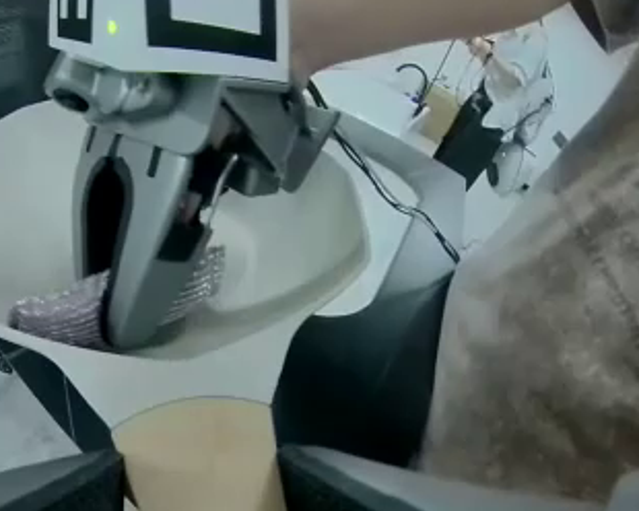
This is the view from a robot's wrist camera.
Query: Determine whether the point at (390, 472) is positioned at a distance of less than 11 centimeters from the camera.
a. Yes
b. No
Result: a. Yes
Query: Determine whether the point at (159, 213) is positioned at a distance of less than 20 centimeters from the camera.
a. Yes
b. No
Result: a. Yes
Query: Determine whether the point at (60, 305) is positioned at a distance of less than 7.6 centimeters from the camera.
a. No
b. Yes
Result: a. No
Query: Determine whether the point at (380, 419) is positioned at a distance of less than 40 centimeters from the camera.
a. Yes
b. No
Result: a. Yes
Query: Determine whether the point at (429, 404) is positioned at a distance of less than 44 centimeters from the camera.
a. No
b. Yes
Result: b. Yes
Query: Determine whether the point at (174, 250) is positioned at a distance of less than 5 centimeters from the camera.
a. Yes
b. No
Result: b. No
